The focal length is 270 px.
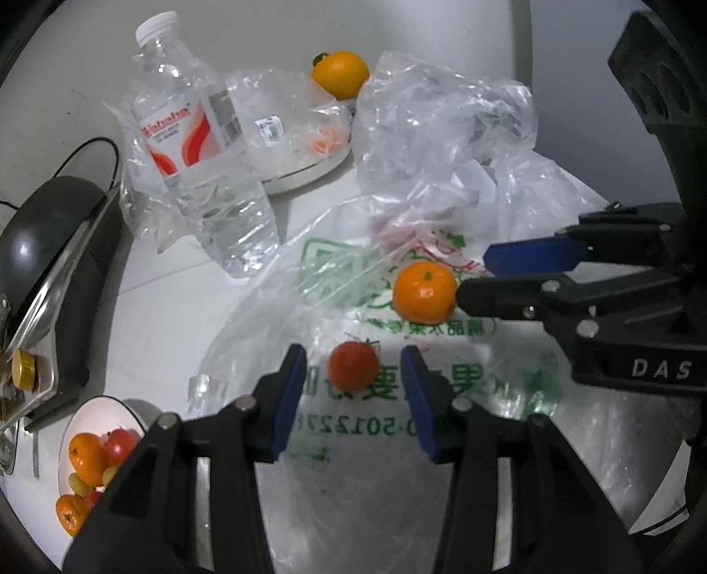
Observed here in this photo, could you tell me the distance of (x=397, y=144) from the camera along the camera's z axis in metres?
0.162

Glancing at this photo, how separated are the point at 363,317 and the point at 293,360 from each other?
77mm

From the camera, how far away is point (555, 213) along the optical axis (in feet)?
0.567

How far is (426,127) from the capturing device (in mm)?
153

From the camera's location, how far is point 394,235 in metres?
0.160

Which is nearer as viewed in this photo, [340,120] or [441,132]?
[441,132]

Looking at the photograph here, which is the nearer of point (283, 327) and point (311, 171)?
point (283, 327)

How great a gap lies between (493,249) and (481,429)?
10.2 centimetres

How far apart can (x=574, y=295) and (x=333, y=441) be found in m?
0.134

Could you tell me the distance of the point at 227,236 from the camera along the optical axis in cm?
19.1

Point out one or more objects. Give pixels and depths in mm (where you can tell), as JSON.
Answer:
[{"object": "printed plastic bag", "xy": [397, 424], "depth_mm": 133}, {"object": "clear water bottle", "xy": [199, 150]}, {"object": "tangerine", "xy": [424, 291], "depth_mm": 149}, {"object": "small red tomato", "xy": [353, 365], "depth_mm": 137}, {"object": "white bowl", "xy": [130, 417]}, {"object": "stove", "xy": [79, 313]}]

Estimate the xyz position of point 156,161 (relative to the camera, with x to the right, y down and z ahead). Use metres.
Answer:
(-0.133, -0.084, 0.135)

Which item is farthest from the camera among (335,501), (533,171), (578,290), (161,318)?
(161,318)

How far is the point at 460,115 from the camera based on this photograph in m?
0.148

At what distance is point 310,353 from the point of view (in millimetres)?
160

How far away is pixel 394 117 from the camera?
152 mm

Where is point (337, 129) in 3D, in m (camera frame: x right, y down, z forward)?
(-0.016, -0.175, 0.268)

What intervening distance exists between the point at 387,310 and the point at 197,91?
189 millimetres
